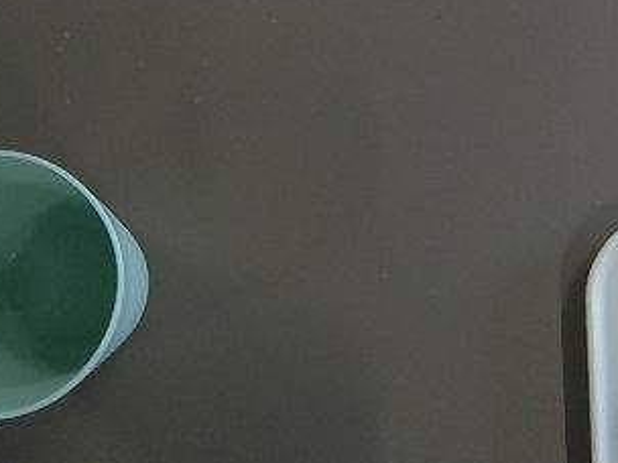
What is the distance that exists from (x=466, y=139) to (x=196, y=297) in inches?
4.76

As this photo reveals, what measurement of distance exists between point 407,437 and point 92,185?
0.154 m

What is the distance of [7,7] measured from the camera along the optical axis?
38.0 cm

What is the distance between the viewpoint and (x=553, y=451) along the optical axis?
36.0 centimetres

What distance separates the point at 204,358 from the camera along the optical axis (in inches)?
14.48

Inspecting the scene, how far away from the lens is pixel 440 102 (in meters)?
0.370

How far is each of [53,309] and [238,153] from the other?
0.090 metres

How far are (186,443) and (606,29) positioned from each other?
0.757 ft

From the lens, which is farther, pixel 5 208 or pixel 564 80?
pixel 564 80

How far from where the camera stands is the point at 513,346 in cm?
36.3

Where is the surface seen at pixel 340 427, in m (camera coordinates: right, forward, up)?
(0.012, 0.364, -0.074)

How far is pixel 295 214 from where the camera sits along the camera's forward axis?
370 mm

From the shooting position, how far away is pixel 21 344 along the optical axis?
0.361m

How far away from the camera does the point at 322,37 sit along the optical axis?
1.226 ft

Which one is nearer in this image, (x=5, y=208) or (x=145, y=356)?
(x=5, y=208)

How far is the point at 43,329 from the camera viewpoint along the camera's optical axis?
36.9 cm

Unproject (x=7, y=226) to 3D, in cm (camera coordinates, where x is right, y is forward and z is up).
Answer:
(-10.8, 35.8, 0.2)

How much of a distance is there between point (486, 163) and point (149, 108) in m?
0.133

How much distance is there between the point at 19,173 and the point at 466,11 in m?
0.179

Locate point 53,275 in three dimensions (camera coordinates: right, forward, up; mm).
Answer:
(-95, 371, -16)
